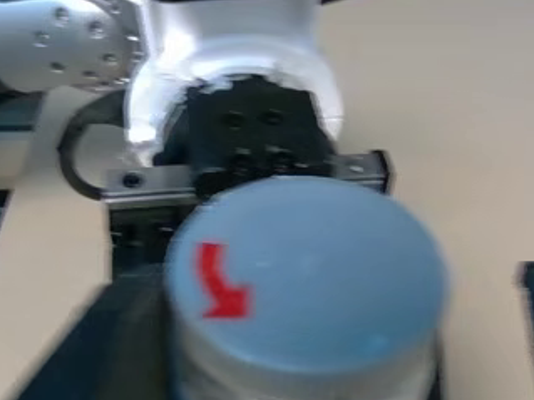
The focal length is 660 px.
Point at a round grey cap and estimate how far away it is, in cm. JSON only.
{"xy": [307, 282], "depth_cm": 11.2}
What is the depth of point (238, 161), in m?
0.166
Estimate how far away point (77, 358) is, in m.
0.089
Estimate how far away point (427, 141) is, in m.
0.454
